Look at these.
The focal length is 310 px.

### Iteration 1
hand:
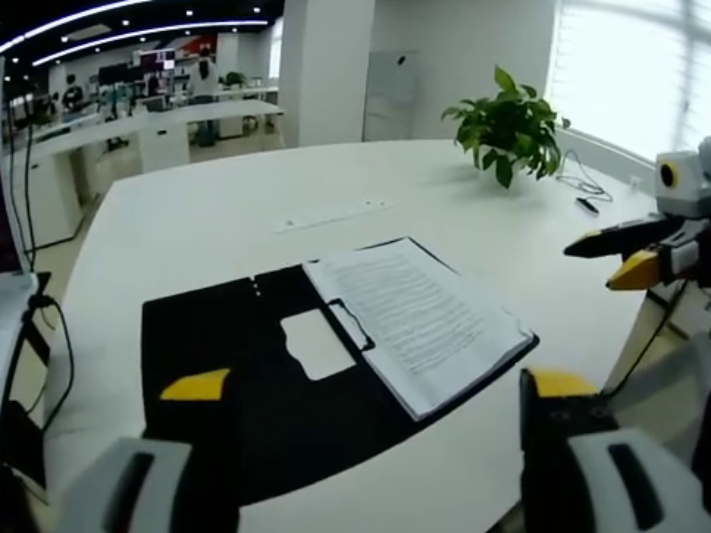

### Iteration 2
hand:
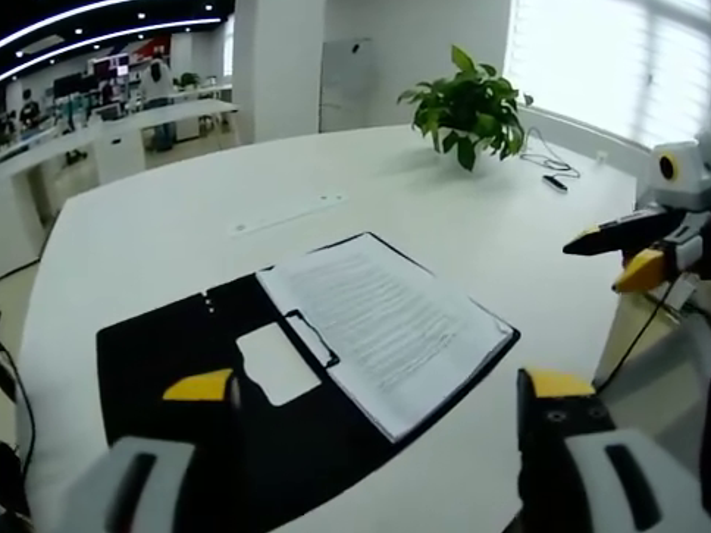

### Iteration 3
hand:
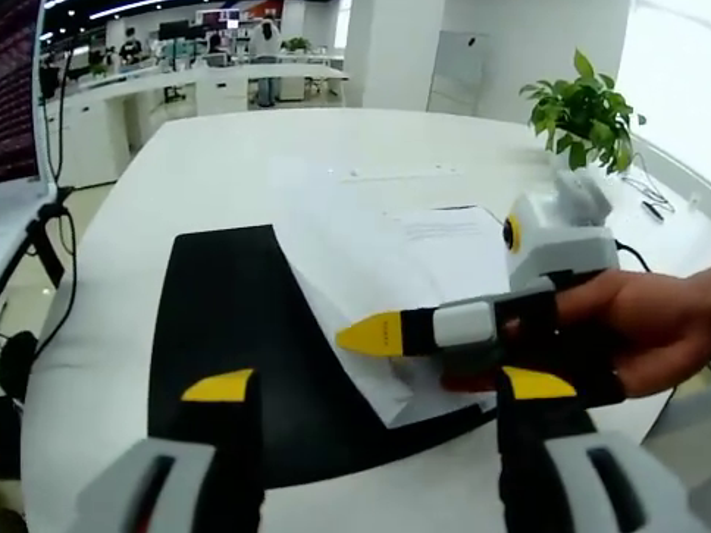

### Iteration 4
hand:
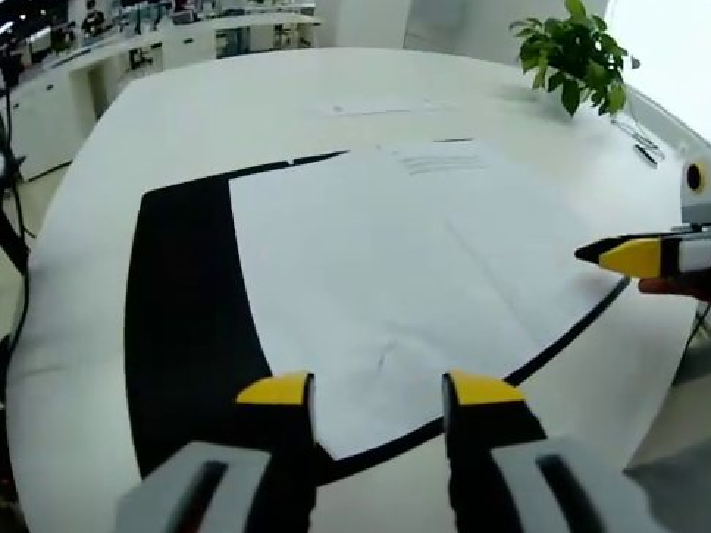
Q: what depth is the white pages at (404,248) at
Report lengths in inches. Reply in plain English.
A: About 10.4 in from the camera.
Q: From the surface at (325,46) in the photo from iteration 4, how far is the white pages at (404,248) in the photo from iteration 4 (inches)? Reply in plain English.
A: Close to 116.5 in.
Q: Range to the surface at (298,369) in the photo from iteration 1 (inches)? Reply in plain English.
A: It's roughly 13.4 in from the lens.
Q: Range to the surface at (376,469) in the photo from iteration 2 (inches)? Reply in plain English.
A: I'd estimate 9.3 in.
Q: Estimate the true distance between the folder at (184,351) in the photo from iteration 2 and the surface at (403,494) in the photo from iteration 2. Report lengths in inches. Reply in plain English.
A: roughly 11.2 in
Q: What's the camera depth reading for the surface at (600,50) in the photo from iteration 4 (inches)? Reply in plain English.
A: I'd say 19.0 in.
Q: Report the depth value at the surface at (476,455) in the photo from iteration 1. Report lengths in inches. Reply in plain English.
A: I'd say 9.9 in.
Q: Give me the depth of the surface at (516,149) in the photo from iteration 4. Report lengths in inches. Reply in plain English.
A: 17.5 in or so.
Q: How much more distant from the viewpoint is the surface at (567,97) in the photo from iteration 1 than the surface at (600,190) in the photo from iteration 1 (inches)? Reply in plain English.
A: 26.7 in farther.
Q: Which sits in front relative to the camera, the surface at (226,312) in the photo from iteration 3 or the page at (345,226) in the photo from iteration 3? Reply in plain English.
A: Pretty sure it's the surface at (226,312) in the photo from iteration 3.
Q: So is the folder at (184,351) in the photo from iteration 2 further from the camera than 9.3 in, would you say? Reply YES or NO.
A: YES.
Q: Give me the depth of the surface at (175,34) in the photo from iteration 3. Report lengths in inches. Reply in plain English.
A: Looks like 133.2 in.
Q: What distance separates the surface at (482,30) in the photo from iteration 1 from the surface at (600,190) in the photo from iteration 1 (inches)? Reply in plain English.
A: Roughly 83.2 in.
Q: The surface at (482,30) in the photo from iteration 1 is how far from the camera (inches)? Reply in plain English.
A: 81.3 in or so.
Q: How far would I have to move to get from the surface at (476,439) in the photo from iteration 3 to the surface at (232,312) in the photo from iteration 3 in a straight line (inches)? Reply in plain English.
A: Estimated: 9.9 in.
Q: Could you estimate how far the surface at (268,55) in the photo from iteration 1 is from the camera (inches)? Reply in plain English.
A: It's about 237.8 in away.
